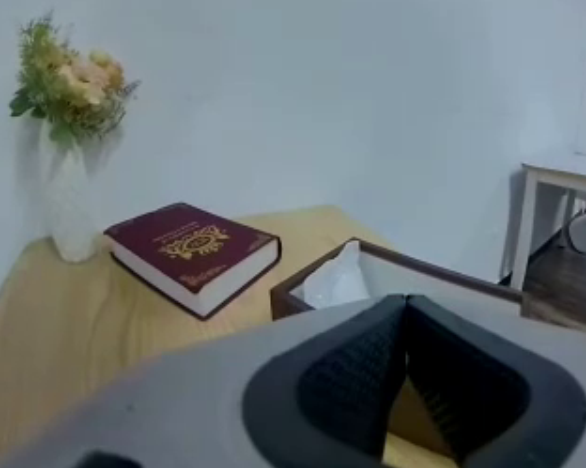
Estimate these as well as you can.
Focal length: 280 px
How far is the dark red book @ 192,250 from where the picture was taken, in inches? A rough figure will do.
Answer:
16 in
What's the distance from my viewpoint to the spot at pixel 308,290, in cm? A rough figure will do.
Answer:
26 cm
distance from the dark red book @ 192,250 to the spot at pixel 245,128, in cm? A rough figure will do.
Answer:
26 cm
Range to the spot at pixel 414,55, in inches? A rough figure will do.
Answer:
23 in
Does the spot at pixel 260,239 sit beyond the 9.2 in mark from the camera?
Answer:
yes
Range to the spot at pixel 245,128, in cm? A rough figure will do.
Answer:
53 cm
